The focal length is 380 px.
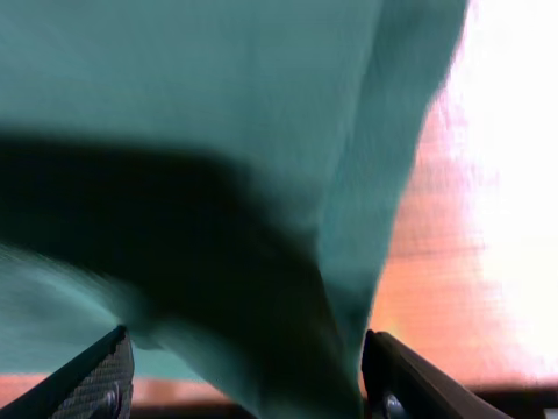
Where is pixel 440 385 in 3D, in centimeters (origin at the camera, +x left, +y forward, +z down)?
(-2.7, 6.6, 3.0)

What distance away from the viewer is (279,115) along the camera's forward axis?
0.324ft

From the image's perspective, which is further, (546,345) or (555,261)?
(546,345)

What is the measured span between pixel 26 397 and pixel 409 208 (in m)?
0.12

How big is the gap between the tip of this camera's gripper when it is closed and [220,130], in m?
0.06

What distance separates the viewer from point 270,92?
3.67 inches

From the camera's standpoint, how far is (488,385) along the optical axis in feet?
1.00

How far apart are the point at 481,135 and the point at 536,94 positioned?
0.01 m

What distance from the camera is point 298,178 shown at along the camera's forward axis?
4.56 inches

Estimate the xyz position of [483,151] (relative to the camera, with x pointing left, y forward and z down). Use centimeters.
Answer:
(-5.9, 11.3, -1.7)

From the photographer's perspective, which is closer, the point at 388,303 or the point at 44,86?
the point at 44,86

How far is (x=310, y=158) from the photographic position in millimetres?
111

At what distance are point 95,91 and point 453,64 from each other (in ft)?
0.28

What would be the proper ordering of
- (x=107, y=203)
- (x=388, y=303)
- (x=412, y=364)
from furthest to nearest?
(x=388, y=303) → (x=107, y=203) → (x=412, y=364)

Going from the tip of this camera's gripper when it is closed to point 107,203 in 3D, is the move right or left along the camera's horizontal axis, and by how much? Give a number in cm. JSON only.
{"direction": "left", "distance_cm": 4.9}

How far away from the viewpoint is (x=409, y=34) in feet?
0.28

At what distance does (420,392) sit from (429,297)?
127 millimetres

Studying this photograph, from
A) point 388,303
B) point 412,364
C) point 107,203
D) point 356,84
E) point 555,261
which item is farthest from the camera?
point 388,303

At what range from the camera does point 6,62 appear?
0.273 ft

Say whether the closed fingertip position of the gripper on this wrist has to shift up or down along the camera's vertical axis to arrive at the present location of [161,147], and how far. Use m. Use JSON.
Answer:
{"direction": "up", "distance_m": 0.052}

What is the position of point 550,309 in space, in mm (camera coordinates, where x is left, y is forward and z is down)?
(-136, 196, 50)

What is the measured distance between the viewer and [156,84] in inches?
3.53

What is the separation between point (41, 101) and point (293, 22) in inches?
2.57

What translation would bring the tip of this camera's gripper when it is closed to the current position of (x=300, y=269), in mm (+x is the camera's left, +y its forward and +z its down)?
(-14, 49, -12)

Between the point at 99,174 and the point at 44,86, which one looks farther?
the point at 99,174

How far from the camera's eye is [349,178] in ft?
0.39
